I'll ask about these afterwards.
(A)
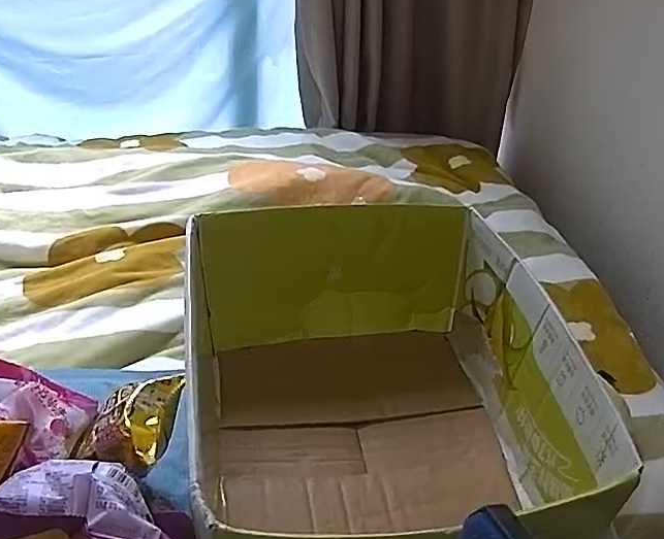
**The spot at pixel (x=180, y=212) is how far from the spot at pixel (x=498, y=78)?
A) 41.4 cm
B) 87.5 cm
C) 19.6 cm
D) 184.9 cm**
B

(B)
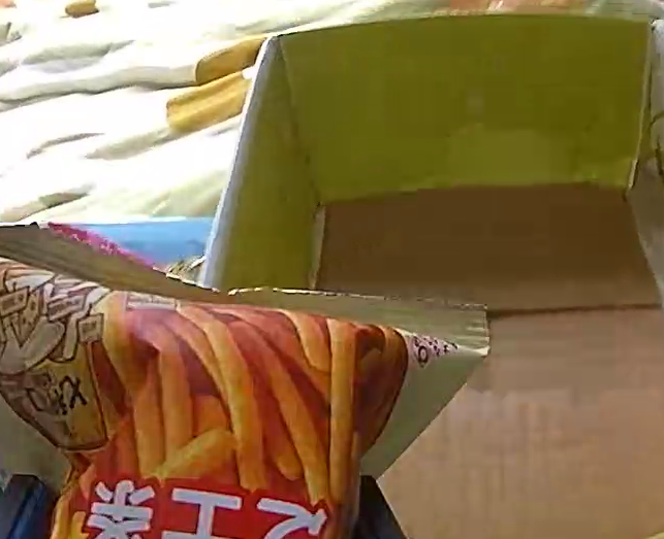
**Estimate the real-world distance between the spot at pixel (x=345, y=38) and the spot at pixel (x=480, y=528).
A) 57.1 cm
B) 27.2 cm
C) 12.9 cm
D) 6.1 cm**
B

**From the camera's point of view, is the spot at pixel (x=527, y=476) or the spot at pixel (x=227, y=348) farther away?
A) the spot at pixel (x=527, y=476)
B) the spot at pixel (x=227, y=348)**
A

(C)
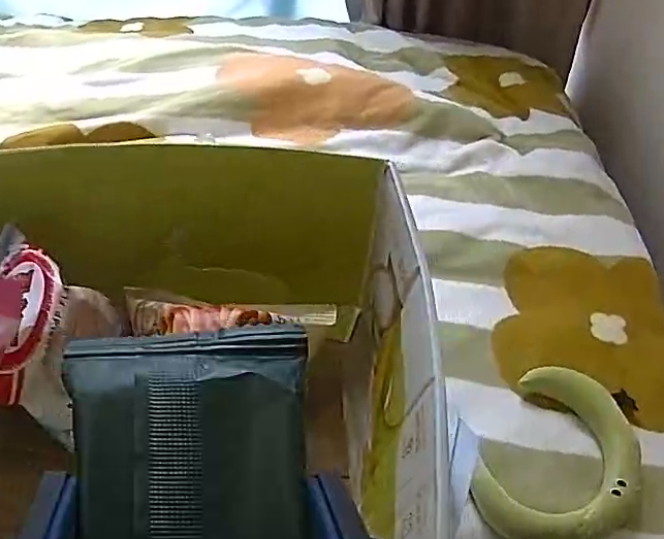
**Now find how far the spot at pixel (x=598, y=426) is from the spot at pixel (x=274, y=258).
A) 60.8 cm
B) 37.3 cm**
B

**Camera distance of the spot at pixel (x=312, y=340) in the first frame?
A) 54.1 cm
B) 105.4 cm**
A

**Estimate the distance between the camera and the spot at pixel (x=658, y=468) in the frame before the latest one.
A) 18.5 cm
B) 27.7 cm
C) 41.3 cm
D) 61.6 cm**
B

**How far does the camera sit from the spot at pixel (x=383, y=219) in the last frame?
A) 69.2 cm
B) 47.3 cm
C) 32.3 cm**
C

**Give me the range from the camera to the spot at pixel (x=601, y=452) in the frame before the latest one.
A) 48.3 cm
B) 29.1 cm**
B

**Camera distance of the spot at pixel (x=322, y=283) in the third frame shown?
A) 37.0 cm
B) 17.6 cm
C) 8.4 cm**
A

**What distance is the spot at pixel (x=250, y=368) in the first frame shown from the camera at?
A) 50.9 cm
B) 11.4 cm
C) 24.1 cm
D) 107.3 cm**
A

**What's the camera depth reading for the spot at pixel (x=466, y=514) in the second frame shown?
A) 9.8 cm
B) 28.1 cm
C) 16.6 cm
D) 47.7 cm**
B

